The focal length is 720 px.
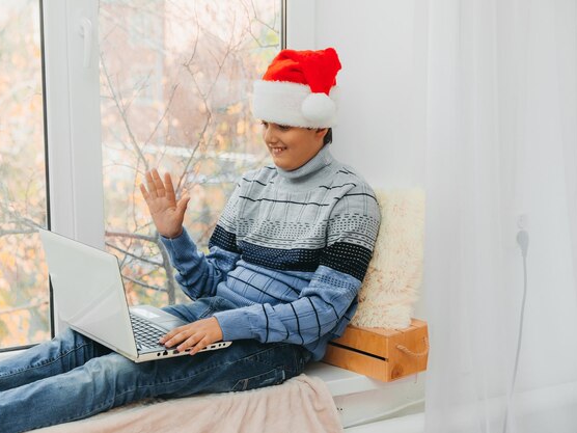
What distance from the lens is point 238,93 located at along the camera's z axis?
203 centimetres

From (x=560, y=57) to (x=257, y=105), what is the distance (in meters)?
0.67

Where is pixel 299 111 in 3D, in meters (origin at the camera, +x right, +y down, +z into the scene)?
(0.02, -0.24, 1.65)

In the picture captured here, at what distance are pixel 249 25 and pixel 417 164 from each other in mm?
681

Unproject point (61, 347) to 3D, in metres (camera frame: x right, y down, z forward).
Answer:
(-0.47, 0.27, 1.50)

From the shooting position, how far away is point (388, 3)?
182 centimetres

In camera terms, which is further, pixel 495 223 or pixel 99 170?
pixel 99 170

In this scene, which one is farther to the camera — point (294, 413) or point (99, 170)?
point (99, 170)

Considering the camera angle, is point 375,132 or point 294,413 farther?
point 375,132

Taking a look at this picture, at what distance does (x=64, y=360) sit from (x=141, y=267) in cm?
48

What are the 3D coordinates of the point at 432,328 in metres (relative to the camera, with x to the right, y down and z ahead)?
(0.28, 0.22, 1.41)

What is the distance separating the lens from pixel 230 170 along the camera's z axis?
204 centimetres

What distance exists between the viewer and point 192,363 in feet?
4.69

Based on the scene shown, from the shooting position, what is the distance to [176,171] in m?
1.95

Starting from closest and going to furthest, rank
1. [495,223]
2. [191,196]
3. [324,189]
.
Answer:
[495,223]
[324,189]
[191,196]

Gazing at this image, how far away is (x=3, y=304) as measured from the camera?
5.76 feet

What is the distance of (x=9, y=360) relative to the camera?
1429mm

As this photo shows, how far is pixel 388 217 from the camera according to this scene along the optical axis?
1.67 metres

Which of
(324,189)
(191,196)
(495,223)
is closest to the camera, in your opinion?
(495,223)

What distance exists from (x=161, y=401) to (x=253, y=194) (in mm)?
594

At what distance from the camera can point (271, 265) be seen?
5.52 feet

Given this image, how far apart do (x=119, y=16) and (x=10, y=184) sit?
0.50m

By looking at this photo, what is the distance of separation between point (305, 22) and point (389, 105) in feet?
1.52
